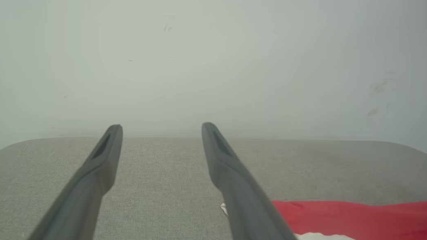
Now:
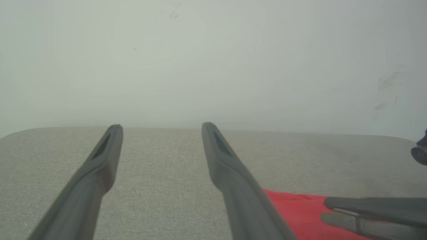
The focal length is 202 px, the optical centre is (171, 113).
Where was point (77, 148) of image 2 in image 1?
[74, 158]
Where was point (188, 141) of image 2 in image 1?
[183, 150]
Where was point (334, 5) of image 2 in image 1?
[323, 15]
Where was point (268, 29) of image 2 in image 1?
[260, 39]
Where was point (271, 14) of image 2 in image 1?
[262, 26]
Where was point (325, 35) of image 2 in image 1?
[316, 44]
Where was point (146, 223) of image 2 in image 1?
[140, 232]
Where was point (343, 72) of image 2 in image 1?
[335, 79]
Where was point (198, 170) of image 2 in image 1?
[193, 179]
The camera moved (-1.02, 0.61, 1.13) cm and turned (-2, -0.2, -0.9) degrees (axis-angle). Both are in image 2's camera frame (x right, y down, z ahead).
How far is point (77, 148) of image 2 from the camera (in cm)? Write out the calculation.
In image 1: (74, 158)
Lens distortion: small
Corrected for the turn = (74, 158) rotated by (2, 0.2, 0.9) degrees = (75, 149)
Shift in x = 75 − 77 = -2 px, too small to triangulate
Depth by eye ≈ 40.9 cm
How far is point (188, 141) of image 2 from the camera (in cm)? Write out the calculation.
In image 1: (183, 150)
Lens distortion: small
Corrected for the turn = (183, 150) rotated by (2, 0.2, 0.9) degrees = (183, 143)
Shift in x = 183 − 188 = -5 px, too small to triangulate
Depth by eye ≈ 44.6 cm
